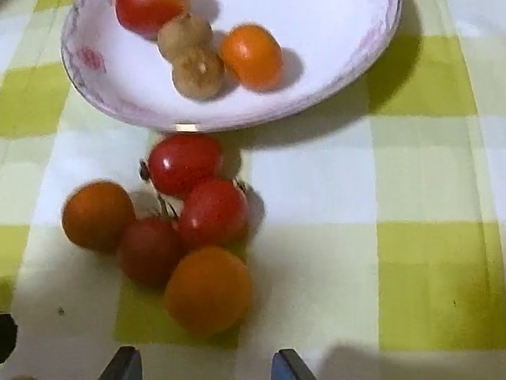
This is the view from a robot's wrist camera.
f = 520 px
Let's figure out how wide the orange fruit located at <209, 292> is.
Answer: About 0.032 metres, judging by the image.
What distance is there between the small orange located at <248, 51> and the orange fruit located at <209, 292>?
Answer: Somewhere around 0.113 metres.
